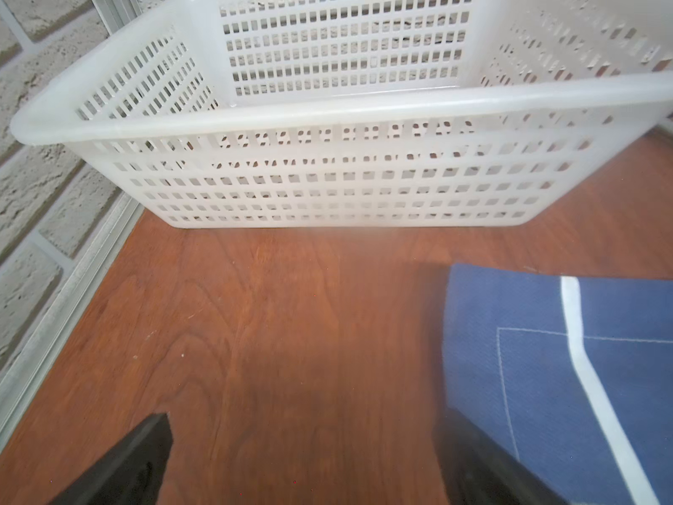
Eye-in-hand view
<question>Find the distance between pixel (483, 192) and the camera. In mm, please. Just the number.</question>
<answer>173</answer>
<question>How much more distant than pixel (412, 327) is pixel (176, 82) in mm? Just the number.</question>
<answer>90</answer>
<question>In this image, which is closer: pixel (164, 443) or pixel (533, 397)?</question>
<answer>pixel (164, 443)</answer>
